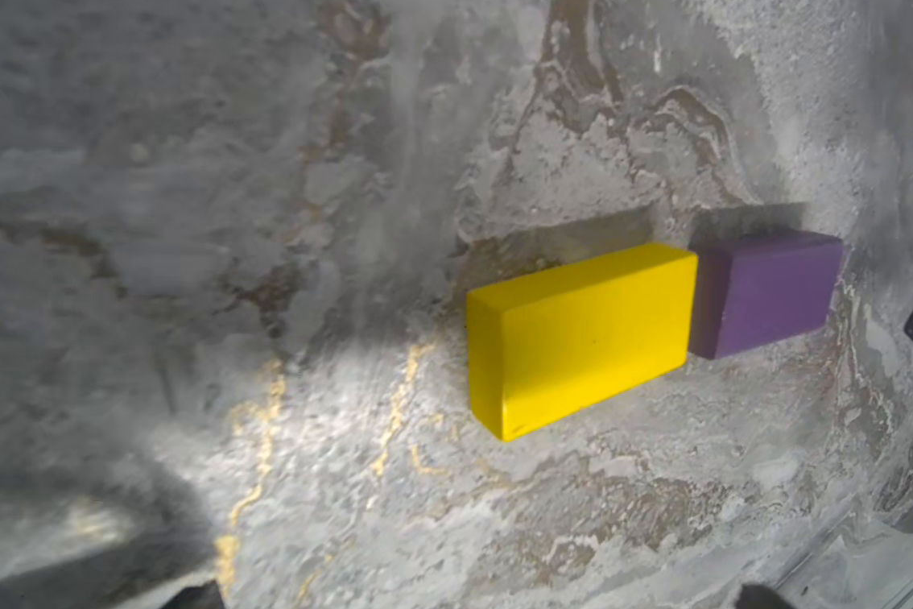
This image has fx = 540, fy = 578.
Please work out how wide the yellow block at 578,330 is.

3.1 cm.

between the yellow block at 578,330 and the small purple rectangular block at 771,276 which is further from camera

The small purple rectangular block.

